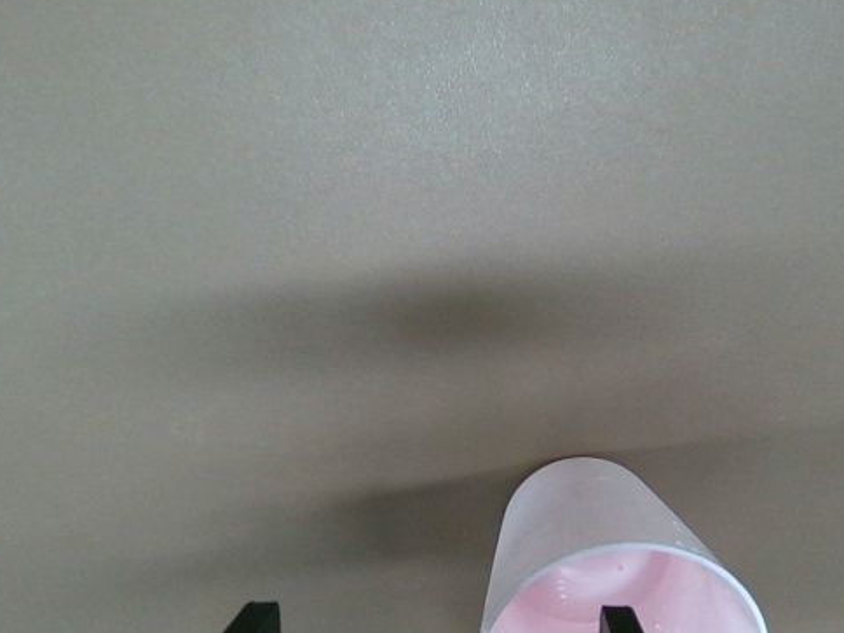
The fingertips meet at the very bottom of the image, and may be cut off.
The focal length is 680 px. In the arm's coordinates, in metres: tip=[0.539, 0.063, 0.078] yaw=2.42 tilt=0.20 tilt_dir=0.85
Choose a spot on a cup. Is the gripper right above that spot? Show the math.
Cup: at (592, 541)
Spot straight below the gripper: (454, 479)
Error right in the picture ≈ 0.038 m
Error up in the picture ≈ 0.017 m (as if seen from straight overhead; perspective puts the point's pixel below the landing spot)
Picture right, in the arm's axes = (cos(yaw), sin(yaw)) = (cos(2.42), sin(2.42)) = (-0.751, 0.661)
Picture up, in the arm's axes = (-sin(yaw), cos(yaw)) = (-0.661, -0.751)
Move = error right × picture right + error up × picture up = 0.038 × (-0.751, 0.661) + 0.017 × (-0.661, -0.751) = (-0.040, 0.012) m
Target = tip + move = (0.539, 0.063) + (-0.040, 0.012) = (0.499, 0.075) m
Distance to move = √((-0.040)² + 0.012²) = 0.042 m
Lined up (within 0.02 m)? 0.042 ≥ 0.02, so no
